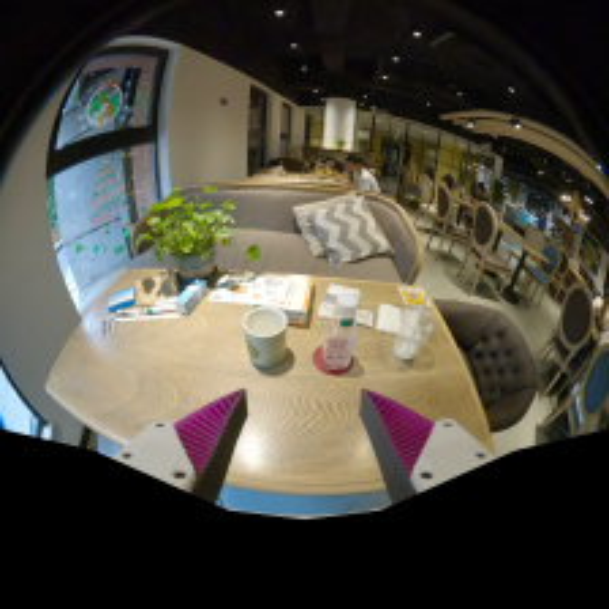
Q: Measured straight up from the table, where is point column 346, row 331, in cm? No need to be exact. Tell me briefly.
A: Its height is 11 centimeters.
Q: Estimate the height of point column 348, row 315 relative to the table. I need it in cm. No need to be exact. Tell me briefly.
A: Its height is 14 centimeters.
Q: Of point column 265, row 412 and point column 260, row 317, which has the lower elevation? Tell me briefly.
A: Point column 265, row 412 is lower.
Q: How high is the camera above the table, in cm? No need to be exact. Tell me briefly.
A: The camera is at 41 centimeters.
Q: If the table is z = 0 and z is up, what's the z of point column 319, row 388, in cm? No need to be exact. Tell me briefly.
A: Its height is 0 centimeters.
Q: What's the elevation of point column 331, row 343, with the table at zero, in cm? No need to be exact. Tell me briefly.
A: It's 8 centimeters up.
